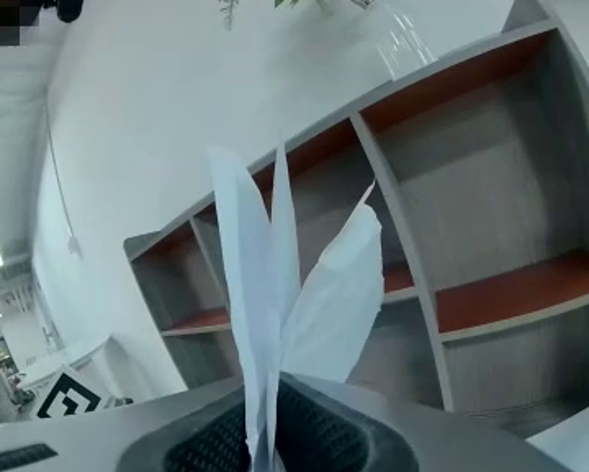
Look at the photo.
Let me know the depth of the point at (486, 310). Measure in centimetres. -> The point at (486, 310) sits about 25.6 centimetres away.
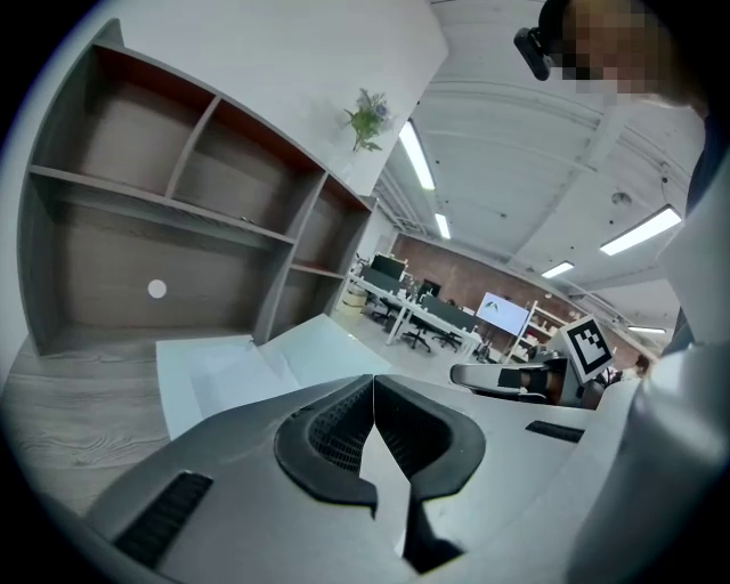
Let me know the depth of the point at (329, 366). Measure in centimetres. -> The point at (329, 366) sits about 45.9 centimetres away.
